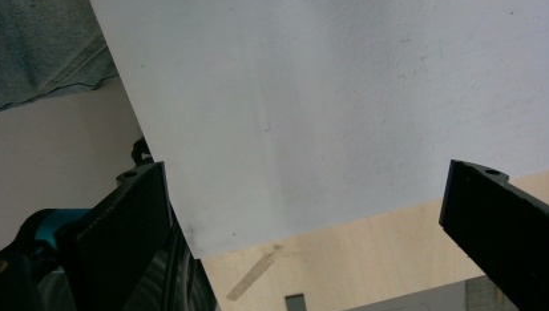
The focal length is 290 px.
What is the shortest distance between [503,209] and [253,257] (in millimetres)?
244

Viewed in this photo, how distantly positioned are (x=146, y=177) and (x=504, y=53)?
0.287 metres

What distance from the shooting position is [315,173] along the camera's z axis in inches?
10.04

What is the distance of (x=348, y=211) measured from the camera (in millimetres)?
266

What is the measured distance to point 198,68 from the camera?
228mm

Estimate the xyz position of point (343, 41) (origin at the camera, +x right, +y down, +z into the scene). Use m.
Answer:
(0.055, -0.090, 0.228)

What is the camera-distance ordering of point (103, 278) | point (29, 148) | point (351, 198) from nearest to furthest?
point (103, 278)
point (351, 198)
point (29, 148)

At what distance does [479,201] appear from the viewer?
82mm

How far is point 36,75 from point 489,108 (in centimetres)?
43.1

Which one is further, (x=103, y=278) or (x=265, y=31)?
(x=265, y=31)

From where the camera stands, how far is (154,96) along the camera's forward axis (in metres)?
0.232

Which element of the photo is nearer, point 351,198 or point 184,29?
point 184,29

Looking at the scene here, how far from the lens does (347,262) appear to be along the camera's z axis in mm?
295

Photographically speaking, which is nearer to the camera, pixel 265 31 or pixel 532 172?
pixel 265 31

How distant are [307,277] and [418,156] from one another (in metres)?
0.161

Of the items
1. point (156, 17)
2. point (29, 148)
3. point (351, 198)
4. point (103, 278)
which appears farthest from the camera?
point (29, 148)

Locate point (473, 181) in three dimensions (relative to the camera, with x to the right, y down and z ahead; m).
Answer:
(0.059, 0.008, 0.085)

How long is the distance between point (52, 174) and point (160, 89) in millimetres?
874

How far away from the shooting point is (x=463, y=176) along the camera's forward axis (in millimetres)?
88

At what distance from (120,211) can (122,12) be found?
0.664ft

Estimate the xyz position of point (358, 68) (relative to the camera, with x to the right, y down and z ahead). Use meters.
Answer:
(0.068, -0.071, 0.233)

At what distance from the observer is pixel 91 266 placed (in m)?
0.061

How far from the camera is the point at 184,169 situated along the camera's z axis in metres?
0.249
